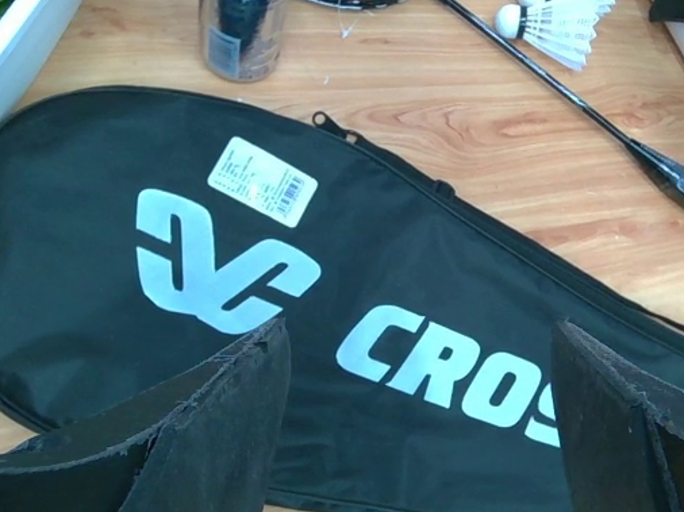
(1) If this photo were rotated 90 degrees counterclockwise, would the white feather shuttlecock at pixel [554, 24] end up nearer the bottom or top?
A: top
B: bottom
Solution: A: top
(2) Which half of the photo could you skip when looking for the white feather shuttlecock, left or right?
A: right
B: left
Solution: B: left
